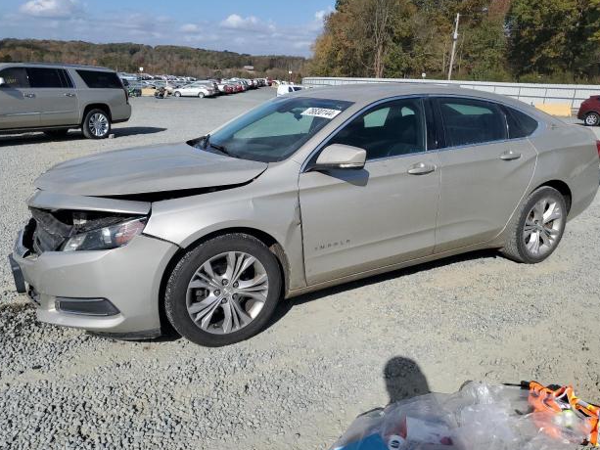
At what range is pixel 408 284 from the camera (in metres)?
4.27

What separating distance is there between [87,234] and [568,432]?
2730 mm

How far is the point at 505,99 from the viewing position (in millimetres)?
4558

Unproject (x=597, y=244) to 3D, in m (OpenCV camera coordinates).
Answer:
(3.17, 0.20, 5.38)

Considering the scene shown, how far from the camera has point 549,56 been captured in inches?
1936

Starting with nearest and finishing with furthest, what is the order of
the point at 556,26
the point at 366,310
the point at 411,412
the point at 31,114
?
the point at 411,412 < the point at 366,310 < the point at 31,114 < the point at 556,26

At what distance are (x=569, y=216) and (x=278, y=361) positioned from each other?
339 cm

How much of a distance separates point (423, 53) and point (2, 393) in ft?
206

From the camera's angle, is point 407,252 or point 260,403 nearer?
point 260,403

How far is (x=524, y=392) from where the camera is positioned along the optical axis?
8.96ft

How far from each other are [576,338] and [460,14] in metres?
70.4

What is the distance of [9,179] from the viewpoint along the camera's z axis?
26.8 ft

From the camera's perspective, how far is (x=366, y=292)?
13.4 ft

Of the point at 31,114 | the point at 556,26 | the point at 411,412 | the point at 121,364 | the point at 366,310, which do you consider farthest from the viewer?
the point at 556,26

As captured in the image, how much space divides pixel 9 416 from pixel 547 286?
4.01 m

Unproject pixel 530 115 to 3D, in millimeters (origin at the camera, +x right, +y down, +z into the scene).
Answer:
(2108, -996, 4605)

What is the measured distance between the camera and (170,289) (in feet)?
9.78

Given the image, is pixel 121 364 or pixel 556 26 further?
pixel 556 26

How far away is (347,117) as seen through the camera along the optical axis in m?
3.60

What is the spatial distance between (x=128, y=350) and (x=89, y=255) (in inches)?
29.0

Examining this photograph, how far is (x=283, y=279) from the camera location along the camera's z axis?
135 inches

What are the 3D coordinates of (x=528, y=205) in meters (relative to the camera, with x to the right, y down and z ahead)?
(2.02, -0.17, 4.48)
